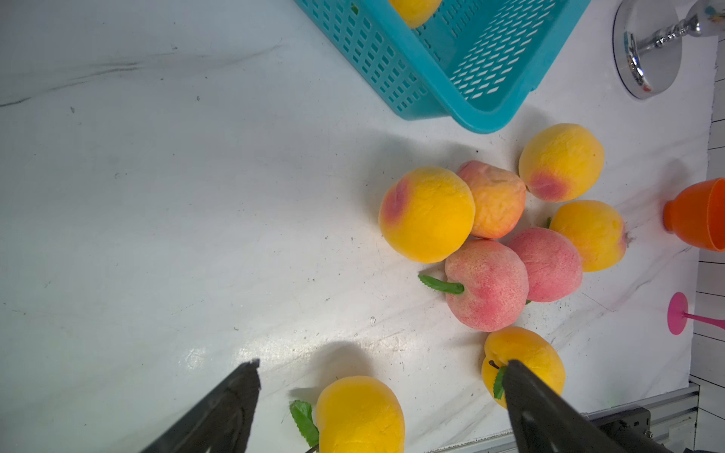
**Give me the range from the camera to point 546,70.
A) 0.099 meters
B) 0.053 meters
C) 0.029 meters
D) 0.184 meters**
D

**What is the depth value of point 618,182?
A) 0.741 meters
B) 0.397 meters
C) 0.213 meters**
B

**Say whether point 629,88 sits closer to the lens than point 354,219 does.
A) Yes
B) No**
B

